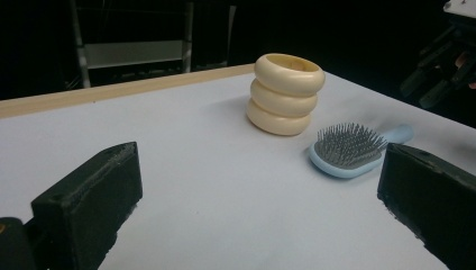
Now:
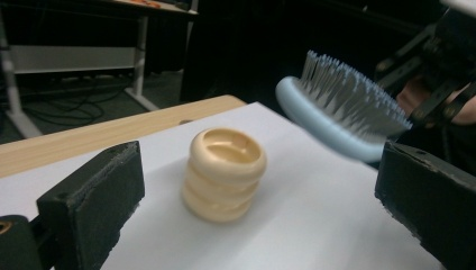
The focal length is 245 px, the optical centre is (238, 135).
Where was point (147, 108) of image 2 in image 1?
hidden
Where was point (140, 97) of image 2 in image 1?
hidden
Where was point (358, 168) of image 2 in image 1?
[418, 112]
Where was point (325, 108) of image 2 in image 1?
moved
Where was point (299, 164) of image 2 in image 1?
[353, 106]
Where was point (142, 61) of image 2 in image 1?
[189, 52]
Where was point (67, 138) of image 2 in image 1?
[146, 84]
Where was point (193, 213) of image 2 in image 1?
[258, 130]
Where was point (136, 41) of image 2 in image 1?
[183, 34]
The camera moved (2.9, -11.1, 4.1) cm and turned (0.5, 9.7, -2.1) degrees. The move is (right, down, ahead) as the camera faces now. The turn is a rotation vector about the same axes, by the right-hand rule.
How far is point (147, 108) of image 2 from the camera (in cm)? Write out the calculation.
Match in image 1: hidden, so can't triangulate
Depth ≈ 176.4 cm
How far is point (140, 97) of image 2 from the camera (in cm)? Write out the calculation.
Match in image 1: hidden, so can't triangulate
Depth ≈ 184.7 cm
